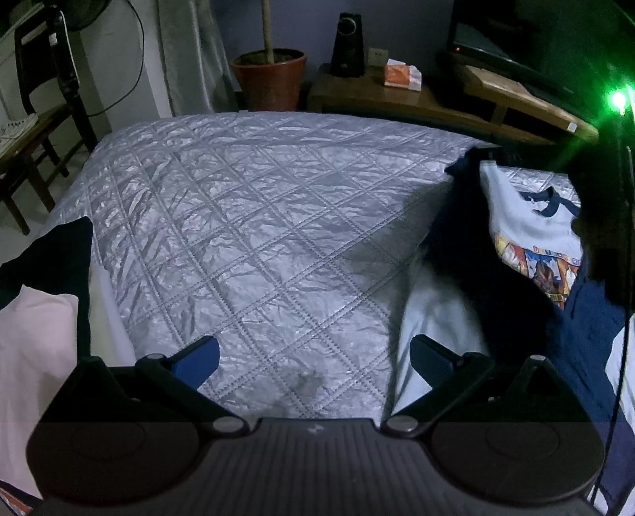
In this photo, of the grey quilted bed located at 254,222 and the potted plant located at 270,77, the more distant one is the potted plant.
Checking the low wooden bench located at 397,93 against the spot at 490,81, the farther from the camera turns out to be the low wooden bench located at 397,93.
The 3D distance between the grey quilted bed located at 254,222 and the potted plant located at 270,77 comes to 647 mm.
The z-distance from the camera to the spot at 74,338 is 129 mm.
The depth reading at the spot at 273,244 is 253 mm.
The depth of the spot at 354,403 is 177 mm.
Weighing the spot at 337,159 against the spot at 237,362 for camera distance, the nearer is the spot at 237,362.
